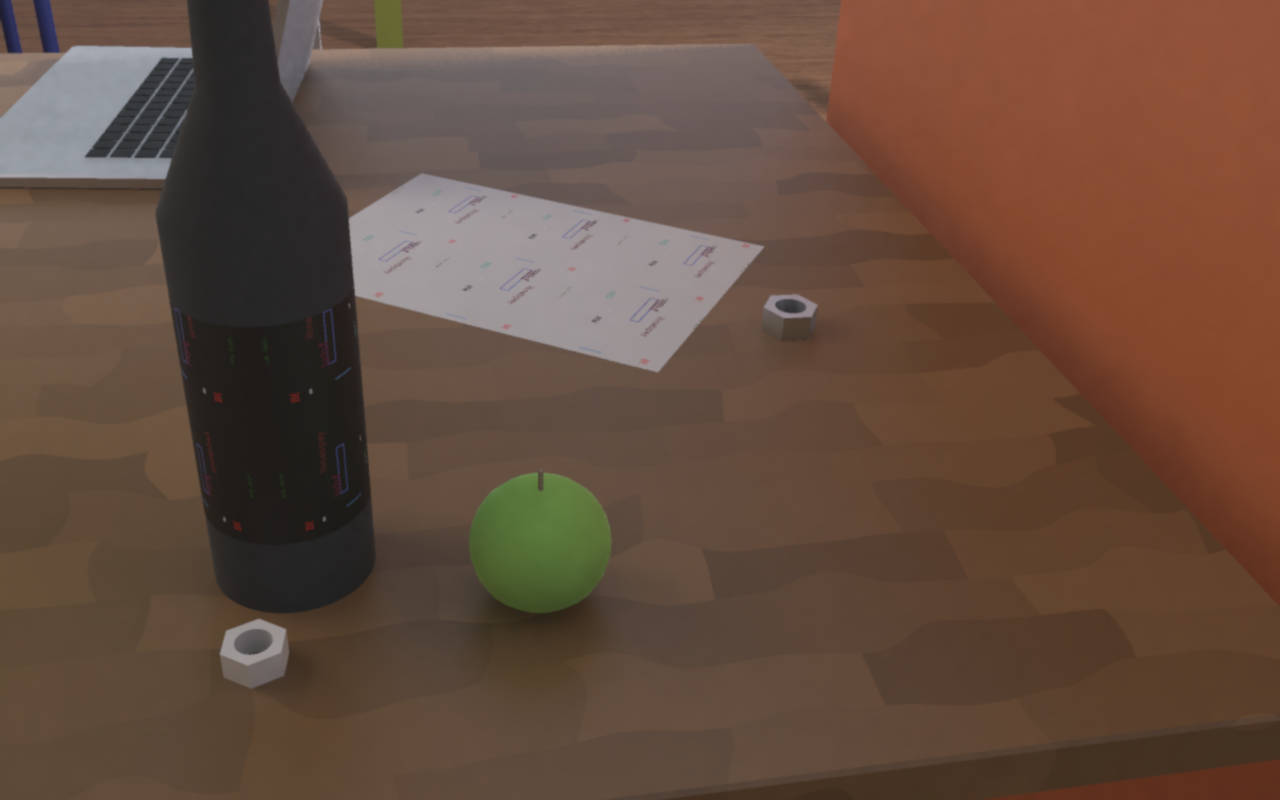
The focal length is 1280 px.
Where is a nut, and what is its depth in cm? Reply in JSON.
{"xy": [789, 317], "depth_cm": 82.7}
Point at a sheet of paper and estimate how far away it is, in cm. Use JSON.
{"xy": [542, 269], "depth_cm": 91.0}
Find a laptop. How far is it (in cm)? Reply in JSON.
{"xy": [123, 110], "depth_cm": 111.1}
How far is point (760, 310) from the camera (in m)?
0.871
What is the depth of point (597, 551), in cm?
57.6
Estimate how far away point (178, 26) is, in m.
3.605
